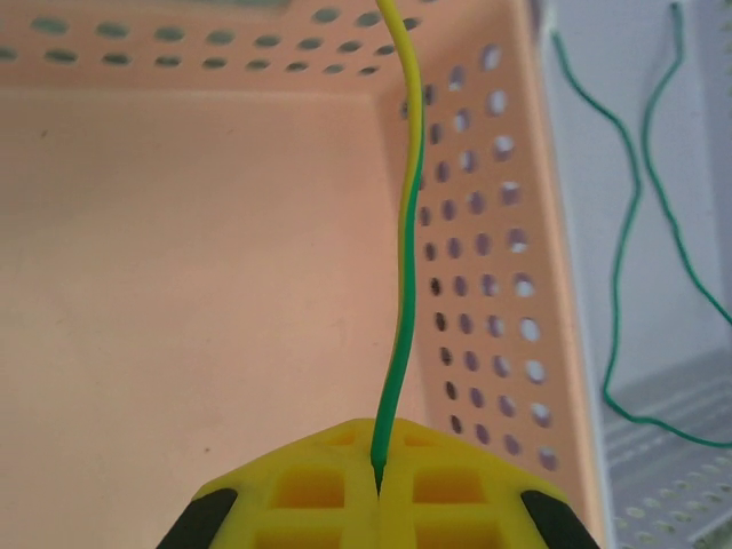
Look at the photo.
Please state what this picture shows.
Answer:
A yellow gripper holds a yellow and green wire above a pink, perforated plastic basket.
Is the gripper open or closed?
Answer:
Closed on a wire
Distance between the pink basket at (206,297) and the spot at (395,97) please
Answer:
About 11.1cm
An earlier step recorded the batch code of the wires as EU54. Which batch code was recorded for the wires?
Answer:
The batch code recorded for the wires was EU54.
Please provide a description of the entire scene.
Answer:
A yellow gripper at the bottom of the view holds a wire coloured yellow and green. Beneath it is a pink plastic basket with rows of holes in its sides. To the right, thin green wire lies on a pale surface, beside a greyish area with holes.
